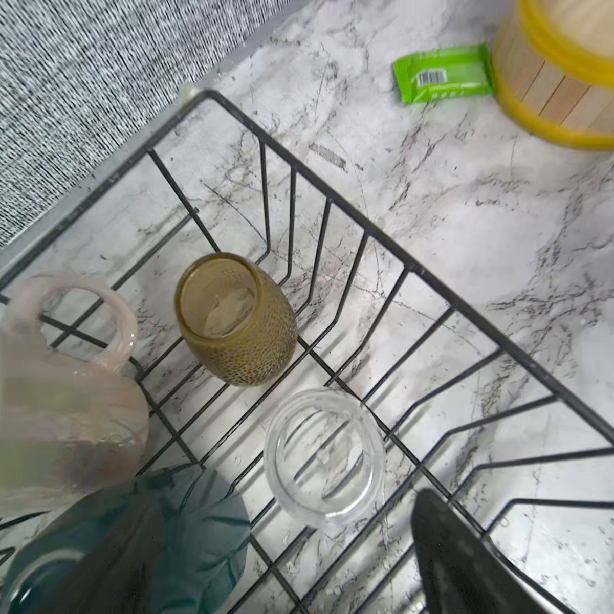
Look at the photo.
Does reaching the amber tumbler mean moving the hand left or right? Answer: Left
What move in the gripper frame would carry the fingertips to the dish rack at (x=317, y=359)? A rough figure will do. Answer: Right by 1 in, down by 2 in and forward by 5 in
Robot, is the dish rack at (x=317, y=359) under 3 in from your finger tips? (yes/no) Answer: No
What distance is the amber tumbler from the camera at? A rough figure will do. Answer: 7 in
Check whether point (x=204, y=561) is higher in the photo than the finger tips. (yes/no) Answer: No
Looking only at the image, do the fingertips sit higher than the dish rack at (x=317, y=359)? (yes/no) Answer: No
